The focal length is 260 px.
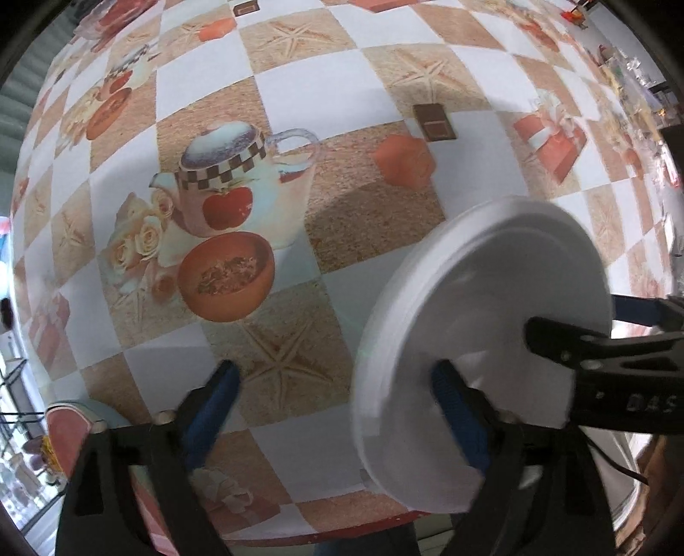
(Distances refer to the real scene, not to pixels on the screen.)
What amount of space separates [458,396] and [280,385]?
0.081m

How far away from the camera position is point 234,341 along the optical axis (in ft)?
0.390

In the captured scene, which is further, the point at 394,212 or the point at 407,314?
the point at 394,212

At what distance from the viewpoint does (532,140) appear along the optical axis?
11.3cm

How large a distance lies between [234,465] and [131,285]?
12.1 cm

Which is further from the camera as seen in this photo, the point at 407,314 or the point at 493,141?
the point at 493,141

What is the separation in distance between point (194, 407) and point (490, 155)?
0.597 ft

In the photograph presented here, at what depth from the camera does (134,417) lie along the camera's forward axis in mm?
121

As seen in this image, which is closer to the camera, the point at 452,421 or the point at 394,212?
the point at 452,421

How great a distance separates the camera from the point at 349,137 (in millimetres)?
112

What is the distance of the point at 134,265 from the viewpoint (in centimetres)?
11.5

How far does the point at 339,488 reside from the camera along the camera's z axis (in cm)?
12.6

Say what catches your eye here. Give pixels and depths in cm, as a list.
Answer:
- desk (278, 106): 11.0 cm

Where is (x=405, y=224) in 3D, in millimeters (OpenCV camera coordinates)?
(32, -31, 116)

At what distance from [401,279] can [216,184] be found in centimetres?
10.1

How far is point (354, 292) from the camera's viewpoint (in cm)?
11.8

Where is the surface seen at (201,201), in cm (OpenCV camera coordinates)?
(-6.6, -4.4, 11.3)

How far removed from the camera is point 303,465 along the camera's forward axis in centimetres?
12.5
